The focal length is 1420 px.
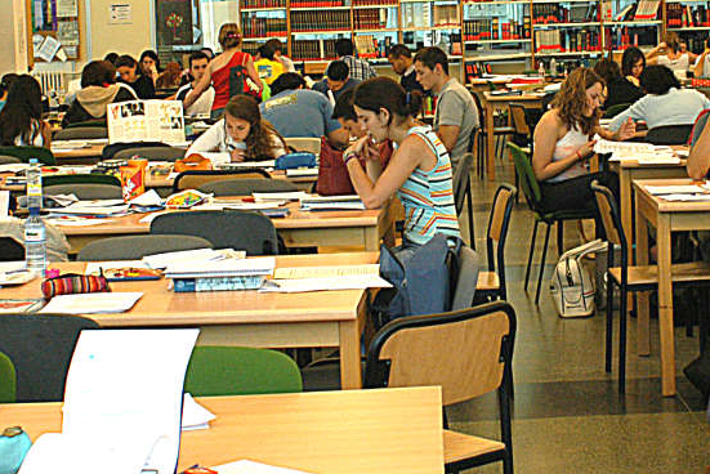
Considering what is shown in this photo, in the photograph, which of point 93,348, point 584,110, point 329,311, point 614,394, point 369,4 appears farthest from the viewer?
point 369,4

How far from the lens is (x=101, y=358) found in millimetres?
2492

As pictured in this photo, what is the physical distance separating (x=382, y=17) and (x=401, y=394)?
16.3m

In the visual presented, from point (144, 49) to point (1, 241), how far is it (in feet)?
47.1

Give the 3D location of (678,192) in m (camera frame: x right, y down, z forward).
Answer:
(1.38, -0.19, 6.02)

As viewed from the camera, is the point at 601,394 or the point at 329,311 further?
the point at 601,394

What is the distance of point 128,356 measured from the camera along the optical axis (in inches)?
97.7

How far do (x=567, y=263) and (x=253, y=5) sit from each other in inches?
496

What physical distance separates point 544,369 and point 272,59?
7.08 meters

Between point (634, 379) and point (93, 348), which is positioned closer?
point (93, 348)

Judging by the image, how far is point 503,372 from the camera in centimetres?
393

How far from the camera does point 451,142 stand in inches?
362

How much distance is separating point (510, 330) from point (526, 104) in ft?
35.5

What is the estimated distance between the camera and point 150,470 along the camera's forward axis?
255 centimetres

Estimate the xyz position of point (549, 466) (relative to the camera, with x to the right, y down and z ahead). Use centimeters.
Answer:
(68, 81, 501)

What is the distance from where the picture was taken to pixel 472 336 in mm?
3756

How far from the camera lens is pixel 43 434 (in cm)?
287

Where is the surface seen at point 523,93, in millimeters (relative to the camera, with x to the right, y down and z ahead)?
(1794, -1527, 15025)

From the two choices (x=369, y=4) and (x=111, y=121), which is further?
(x=369, y=4)

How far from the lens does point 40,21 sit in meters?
18.3

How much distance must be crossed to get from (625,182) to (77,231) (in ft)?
10.3

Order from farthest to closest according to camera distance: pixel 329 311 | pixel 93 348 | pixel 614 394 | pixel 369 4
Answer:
1. pixel 369 4
2. pixel 614 394
3. pixel 329 311
4. pixel 93 348

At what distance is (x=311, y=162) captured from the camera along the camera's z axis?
782 cm
